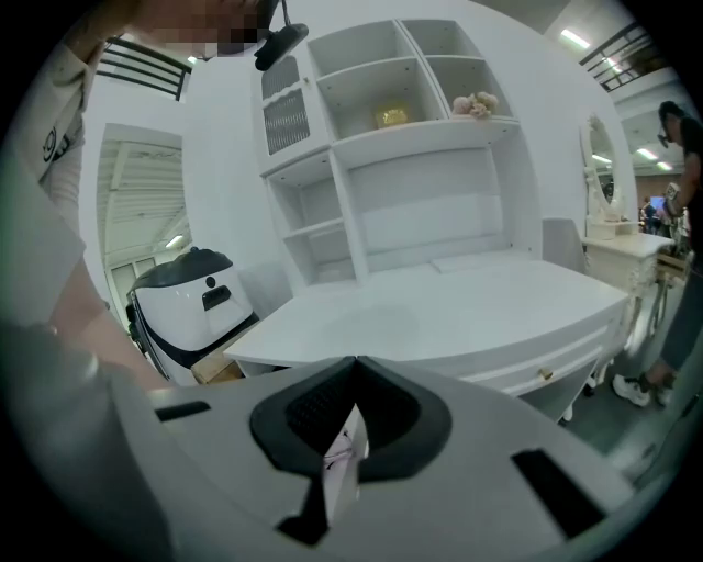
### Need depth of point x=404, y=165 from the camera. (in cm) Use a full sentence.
From the viewpoint of this photo, point x=404, y=165 is 62.6 centimetres away.

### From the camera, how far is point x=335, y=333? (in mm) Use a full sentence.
The distance from the camera to point x=335, y=333 is 335 millimetres.

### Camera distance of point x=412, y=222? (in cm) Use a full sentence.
In camera coordinates, point x=412, y=222 has a depth of 69.5 centimetres.

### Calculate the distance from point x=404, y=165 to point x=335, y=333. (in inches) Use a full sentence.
Between point x=404, y=165 and point x=335, y=333, the distance is 28.5 inches.

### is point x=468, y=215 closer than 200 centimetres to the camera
Yes.

